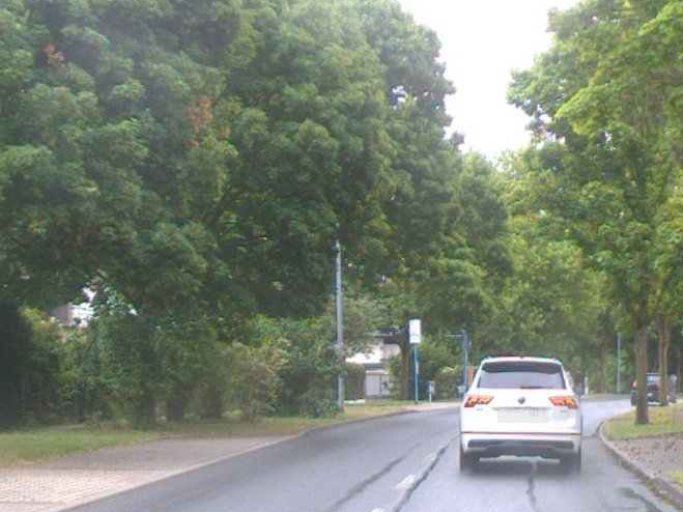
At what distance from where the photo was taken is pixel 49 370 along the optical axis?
43.2 metres

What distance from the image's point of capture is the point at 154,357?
36457 mm

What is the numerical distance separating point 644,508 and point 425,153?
36.3 metres

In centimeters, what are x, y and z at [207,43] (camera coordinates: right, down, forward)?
(-216, -333, 2828)

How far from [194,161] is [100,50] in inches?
102

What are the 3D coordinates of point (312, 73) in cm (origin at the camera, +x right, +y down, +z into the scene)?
(-59, -367, 3589)

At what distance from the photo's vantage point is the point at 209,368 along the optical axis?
36.1m

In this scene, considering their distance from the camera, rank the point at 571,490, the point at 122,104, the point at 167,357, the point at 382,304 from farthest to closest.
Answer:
the point at 382,304 > the point at 167,357 > the point at 122,104 > the point at 571,490

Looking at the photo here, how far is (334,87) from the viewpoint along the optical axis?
119 ft

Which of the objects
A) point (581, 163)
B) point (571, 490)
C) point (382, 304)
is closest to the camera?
point (571, 490)

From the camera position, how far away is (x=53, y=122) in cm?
2408

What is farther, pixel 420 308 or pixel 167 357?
pixel 420 308

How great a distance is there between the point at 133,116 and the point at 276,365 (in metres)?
17.6

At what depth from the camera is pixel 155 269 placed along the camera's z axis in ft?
85.4

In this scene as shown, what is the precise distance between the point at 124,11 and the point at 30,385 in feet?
57.9

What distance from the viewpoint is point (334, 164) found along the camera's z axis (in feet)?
117

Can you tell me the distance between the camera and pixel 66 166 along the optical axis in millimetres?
24670

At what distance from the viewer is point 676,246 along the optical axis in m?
37.7

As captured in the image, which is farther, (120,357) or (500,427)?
(120,357)

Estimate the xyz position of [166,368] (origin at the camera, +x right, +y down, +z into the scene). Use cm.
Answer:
(-379, 234, 3707)

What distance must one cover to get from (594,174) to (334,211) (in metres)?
8.40

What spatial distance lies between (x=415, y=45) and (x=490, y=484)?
1304 inches
